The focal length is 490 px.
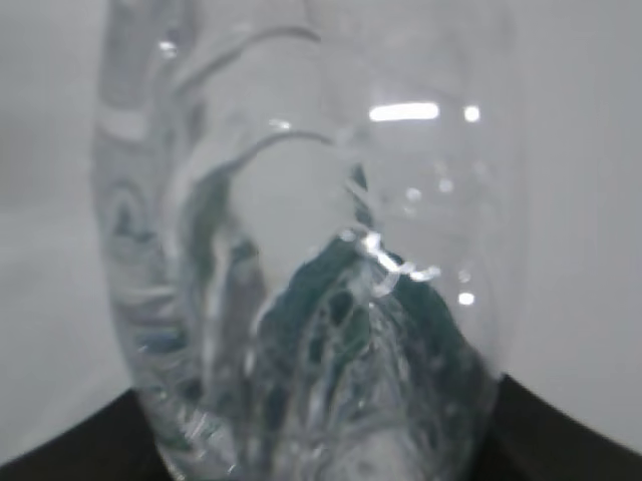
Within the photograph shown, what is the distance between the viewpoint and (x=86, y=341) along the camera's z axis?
0.629 feet

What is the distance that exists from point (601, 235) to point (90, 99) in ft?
1.302

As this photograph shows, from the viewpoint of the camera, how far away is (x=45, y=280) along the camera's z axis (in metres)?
0.177

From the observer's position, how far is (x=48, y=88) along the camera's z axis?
184mm

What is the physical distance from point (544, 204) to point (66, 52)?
36.9 cm

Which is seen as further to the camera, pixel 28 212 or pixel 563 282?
pixel 563 282

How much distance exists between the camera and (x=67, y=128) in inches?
7.49

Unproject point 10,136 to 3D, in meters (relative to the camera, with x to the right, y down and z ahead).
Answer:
(-0.107, -0.029, 0.169)

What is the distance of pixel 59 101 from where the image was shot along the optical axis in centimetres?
18.8

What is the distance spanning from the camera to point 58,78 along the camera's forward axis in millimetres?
188

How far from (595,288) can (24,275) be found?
0.412m

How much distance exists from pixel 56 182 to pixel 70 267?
3.2 cm

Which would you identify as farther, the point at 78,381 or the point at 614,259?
the point at 614,259

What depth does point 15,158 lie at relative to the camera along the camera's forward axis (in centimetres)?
17.0

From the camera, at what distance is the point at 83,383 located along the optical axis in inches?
7.42

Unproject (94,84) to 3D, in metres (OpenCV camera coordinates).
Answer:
(-0.094, -0.057, 0.204)

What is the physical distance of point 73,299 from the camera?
7.38 inches

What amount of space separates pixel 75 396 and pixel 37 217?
0.068m

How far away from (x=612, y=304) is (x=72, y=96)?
421mm

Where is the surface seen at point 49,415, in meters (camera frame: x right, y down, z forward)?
(-0.096, 0.068, 0.174)

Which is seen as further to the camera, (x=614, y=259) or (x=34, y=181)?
(x=614, y=259)
